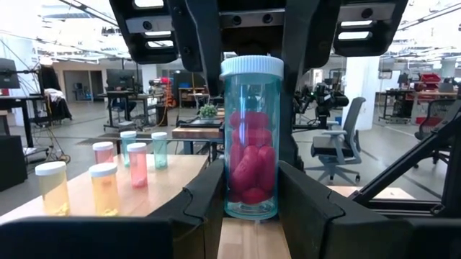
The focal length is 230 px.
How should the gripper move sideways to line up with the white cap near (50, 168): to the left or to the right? Left.
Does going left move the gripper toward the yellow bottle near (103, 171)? Yep.
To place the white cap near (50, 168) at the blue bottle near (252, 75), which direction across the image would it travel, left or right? Right.
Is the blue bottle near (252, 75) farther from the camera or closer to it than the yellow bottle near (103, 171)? Closer.
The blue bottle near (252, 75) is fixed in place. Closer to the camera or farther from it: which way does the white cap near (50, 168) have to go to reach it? Closer.
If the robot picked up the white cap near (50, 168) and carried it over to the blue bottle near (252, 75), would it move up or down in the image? Up.
